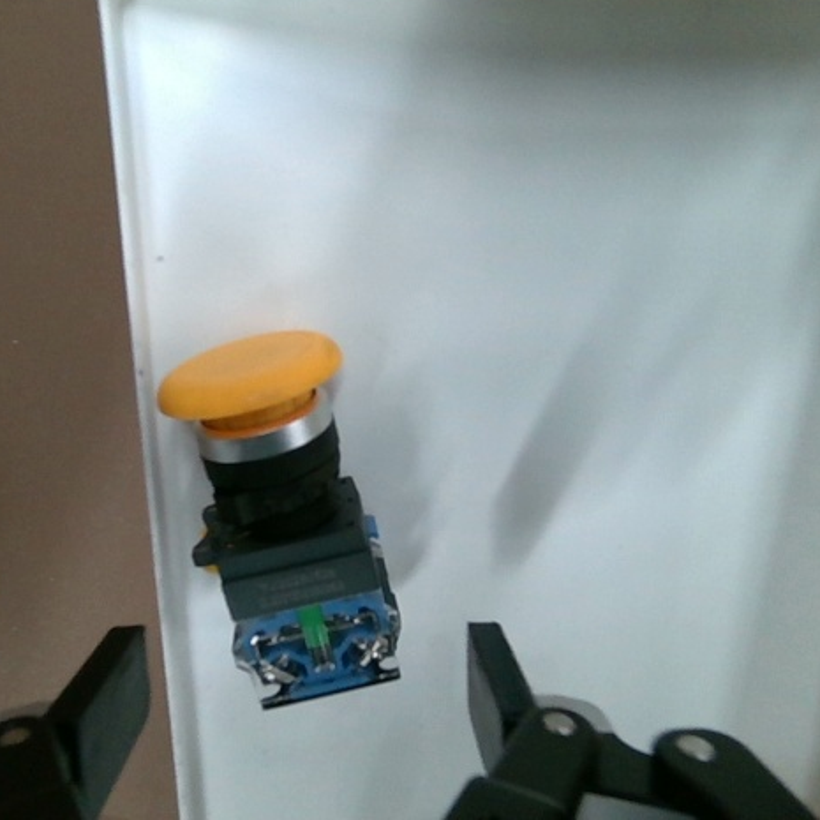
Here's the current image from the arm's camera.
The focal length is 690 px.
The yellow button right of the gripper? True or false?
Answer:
false
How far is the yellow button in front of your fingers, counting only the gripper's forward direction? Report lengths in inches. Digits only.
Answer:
1.9
